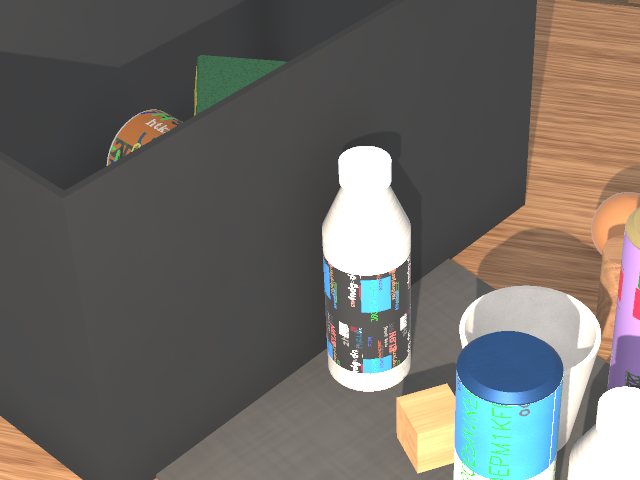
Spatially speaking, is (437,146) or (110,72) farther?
(110,72)

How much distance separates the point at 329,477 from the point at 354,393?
7.1cm

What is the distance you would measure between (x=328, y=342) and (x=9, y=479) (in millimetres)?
207

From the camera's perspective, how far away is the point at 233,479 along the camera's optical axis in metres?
0.88

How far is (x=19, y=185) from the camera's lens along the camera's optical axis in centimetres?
76.1

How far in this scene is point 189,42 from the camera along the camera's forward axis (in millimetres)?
1134

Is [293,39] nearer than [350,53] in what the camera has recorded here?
No

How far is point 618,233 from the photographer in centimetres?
99.2

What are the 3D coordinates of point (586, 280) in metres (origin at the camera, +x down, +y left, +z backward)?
(0.027, -0.177, -1.013)

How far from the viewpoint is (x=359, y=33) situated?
0.85 metres

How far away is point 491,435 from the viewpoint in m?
0.75

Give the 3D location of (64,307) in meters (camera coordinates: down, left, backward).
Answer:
(0.035, 0.133, -0.793)

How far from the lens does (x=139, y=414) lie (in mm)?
850

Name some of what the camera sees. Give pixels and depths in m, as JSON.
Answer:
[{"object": "block", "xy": [427, 427], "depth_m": 0.863}]

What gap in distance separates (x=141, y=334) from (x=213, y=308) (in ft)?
0.18

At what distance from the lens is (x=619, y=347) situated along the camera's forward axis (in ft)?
2.89

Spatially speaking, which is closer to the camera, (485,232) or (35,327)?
(35,327)

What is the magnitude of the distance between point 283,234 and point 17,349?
0.542 feet
